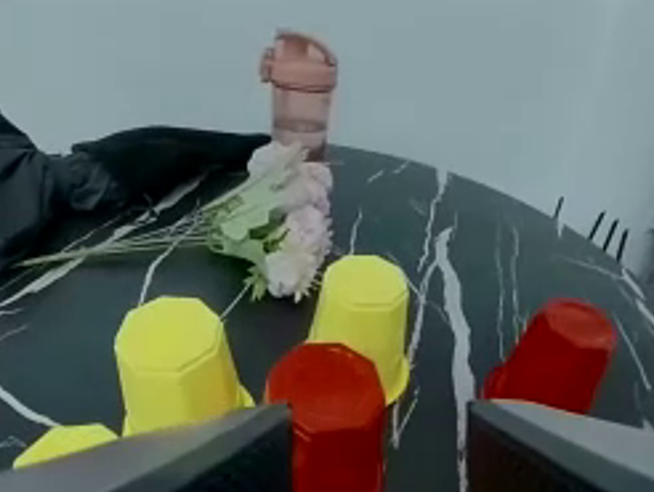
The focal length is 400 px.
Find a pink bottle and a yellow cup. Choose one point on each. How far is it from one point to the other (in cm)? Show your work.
Pink bottle: pixel (299, 65), depth ≈ 46.1 cm
Yellow cup: pixel (362, 296), depth ≈ 21.2 cm
Difference in the image plane ≈ 23.7 cm
Depth difference = 46.1 - 21.2 = 24.9 cm
Total distance = sqrt(difference in the image plane^2 + depth difference^2) = sqrt(23.7^2 + 24.9^2) = 34.4 cm
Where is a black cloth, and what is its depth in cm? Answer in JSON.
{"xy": [120, 174], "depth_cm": 37.8}
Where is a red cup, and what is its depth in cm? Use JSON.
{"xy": [333, 389], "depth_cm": 15.1}
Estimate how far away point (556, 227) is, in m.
0.512
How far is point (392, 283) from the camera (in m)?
0.225
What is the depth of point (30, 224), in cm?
27.9
